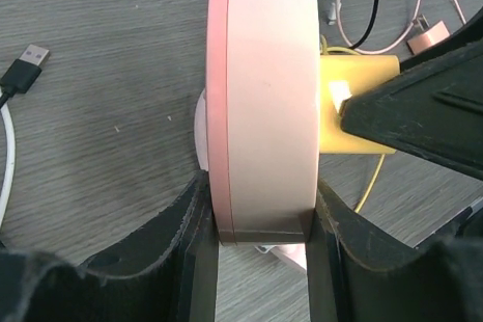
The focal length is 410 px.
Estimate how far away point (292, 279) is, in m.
0.29
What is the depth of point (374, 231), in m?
0.09
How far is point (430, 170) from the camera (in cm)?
40.4
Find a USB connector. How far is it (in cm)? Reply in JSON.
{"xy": [25, 69], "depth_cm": 22.0}
